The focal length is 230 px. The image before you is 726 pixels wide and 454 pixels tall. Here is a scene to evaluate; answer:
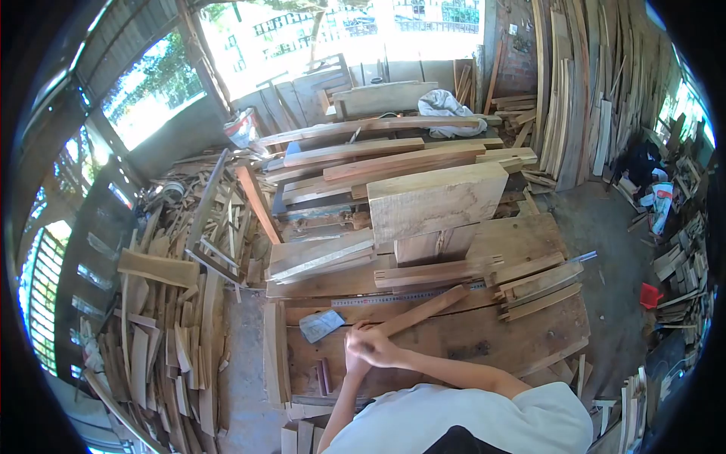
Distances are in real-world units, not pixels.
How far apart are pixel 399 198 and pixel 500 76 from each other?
2.633 meters

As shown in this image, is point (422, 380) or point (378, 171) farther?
point (378, 171)

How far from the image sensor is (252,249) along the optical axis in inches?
68.87

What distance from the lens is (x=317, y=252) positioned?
57.9 centimetres

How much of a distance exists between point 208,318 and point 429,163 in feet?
6.414

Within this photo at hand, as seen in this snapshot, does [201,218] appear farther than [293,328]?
Yes

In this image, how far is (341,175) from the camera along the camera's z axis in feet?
2.851

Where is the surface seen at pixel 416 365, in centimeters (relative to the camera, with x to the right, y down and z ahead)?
(9.3, 27.4, 38.8)

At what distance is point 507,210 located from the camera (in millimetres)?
890

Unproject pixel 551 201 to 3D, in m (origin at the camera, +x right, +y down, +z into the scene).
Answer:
(1.718, -0.220, 1.698)

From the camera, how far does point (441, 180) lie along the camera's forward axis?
14.65 inches

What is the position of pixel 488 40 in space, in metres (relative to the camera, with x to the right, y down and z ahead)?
(1.235, -1.918, 1.596)

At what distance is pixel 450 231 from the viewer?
48.8cm

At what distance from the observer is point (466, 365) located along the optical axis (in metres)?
0.382

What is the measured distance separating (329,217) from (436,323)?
59.8 cm

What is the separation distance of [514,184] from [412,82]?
0.698m

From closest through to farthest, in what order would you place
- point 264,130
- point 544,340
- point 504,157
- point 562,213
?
point 544,340 → point 504,157 → point 562,213 → point 264,130

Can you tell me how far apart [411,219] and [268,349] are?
482 millimetres

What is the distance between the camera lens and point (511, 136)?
2099mm

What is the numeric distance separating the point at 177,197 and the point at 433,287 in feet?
10.505

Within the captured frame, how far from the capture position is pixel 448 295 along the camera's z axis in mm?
561

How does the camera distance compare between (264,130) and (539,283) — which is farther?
(264,130)

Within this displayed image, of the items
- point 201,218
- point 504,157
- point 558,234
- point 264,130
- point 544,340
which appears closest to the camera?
point 544,340
